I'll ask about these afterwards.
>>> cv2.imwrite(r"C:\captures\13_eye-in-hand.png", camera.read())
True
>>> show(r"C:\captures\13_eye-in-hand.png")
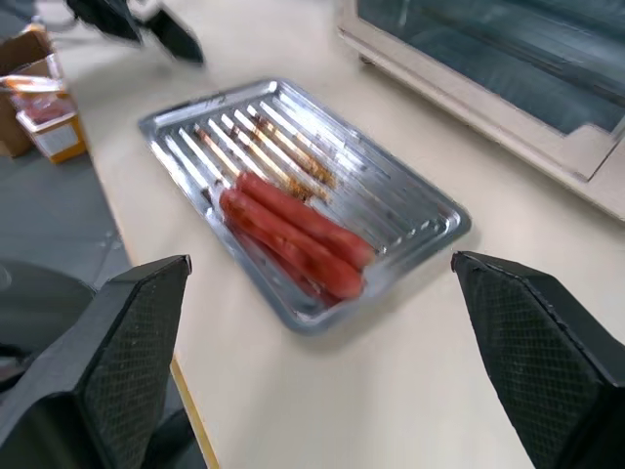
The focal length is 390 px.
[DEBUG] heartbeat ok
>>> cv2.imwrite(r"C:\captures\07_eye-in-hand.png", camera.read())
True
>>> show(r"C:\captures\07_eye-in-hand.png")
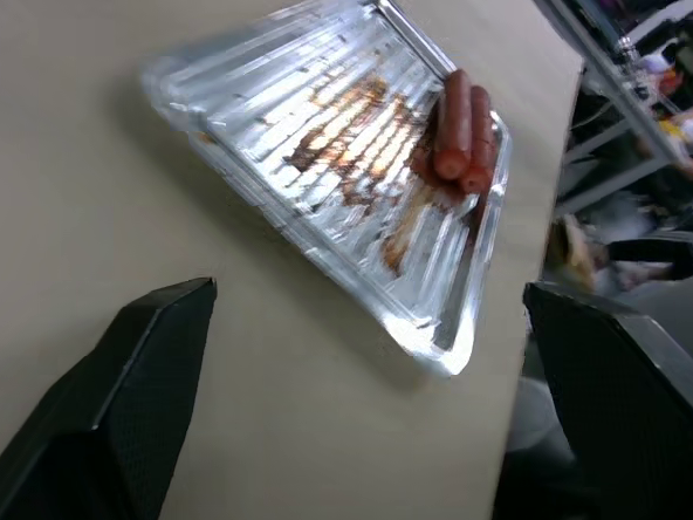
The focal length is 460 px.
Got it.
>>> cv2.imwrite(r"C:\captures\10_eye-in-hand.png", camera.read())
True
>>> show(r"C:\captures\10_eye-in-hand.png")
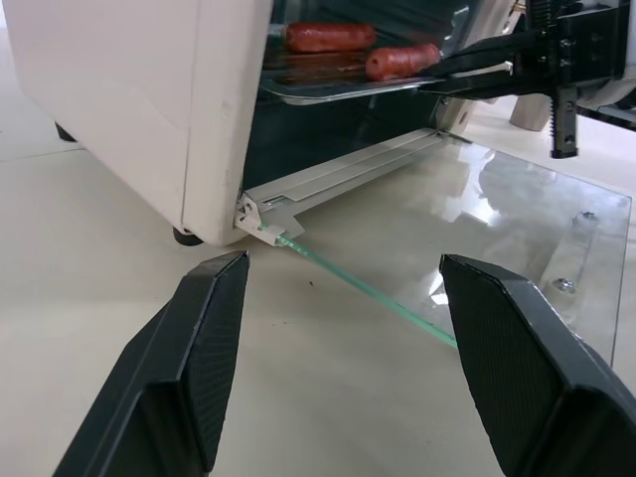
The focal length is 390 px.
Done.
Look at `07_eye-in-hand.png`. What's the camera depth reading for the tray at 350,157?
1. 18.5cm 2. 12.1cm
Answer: 1.
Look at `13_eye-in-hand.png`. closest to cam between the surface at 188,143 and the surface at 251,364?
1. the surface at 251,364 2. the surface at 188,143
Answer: 1.
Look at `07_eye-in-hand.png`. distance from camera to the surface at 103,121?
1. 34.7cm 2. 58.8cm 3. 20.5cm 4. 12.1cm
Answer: 4.
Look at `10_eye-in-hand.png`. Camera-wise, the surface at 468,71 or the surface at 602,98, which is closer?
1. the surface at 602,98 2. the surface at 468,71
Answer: 1.
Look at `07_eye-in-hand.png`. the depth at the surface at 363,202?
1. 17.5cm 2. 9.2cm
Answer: 1.
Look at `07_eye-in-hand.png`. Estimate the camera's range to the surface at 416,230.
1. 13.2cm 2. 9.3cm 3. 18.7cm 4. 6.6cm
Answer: 3.
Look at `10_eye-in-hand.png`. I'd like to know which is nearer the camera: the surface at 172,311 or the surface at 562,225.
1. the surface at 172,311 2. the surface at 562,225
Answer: 1.
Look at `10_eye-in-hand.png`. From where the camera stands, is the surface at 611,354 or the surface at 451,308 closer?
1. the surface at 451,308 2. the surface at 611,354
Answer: 1.
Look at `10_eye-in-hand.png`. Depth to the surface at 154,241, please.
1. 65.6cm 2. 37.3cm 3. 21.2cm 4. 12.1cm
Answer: 3.
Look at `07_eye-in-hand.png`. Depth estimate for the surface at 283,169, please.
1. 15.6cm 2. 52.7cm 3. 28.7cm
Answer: 1.
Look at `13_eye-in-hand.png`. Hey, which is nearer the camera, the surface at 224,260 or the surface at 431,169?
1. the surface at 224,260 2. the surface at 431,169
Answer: 1.
